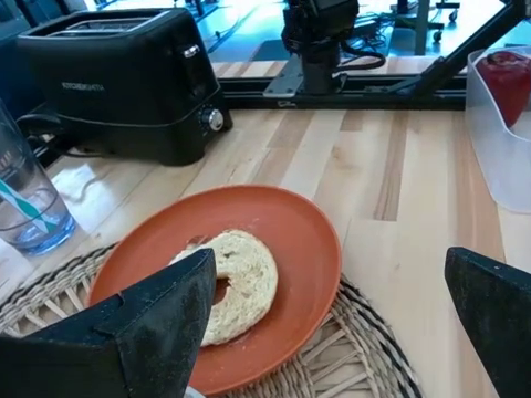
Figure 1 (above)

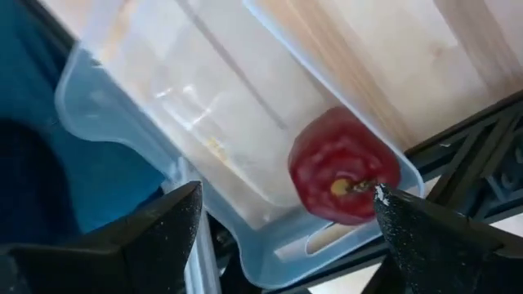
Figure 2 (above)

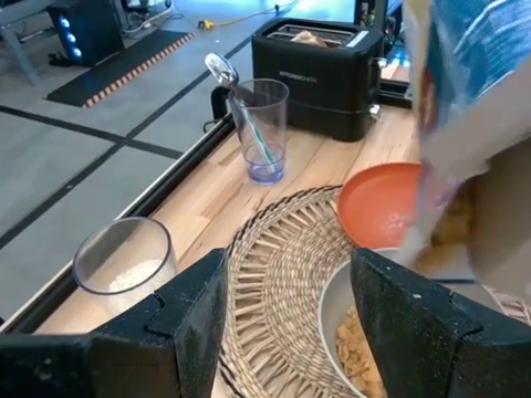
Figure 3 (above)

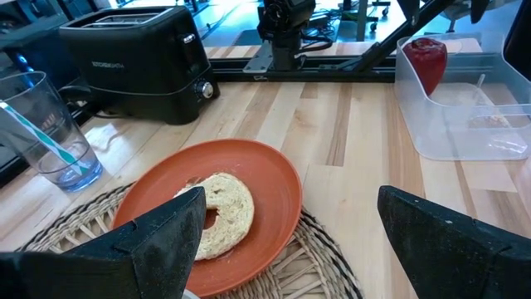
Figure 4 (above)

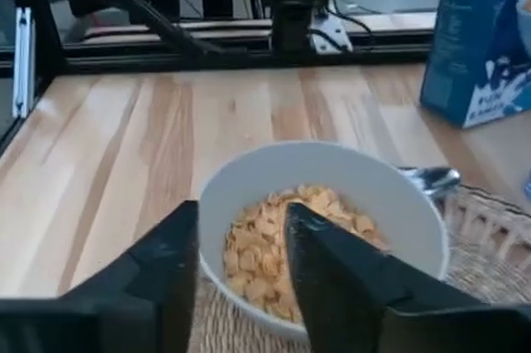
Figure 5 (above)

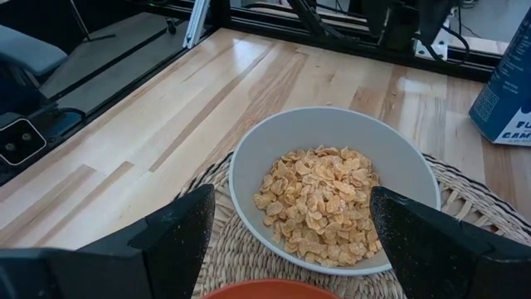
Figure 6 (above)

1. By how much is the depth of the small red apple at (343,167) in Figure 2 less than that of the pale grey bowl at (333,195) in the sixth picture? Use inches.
4.1 in
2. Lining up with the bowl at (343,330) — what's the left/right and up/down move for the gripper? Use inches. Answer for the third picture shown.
3.1 in to the right / 7.8 in down
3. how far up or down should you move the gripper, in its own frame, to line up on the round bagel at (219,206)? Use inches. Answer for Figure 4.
3.7 in down
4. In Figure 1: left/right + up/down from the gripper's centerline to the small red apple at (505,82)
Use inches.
8.1 in to the right / 1.8 in up
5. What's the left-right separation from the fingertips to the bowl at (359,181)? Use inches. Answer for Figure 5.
4.7 in to the right
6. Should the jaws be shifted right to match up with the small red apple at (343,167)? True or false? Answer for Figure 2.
true
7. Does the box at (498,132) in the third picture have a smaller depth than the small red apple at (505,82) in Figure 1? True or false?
true
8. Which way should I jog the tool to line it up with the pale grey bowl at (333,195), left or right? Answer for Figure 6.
right
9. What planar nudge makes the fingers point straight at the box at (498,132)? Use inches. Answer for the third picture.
3.1 in to the right / 1.4 in up
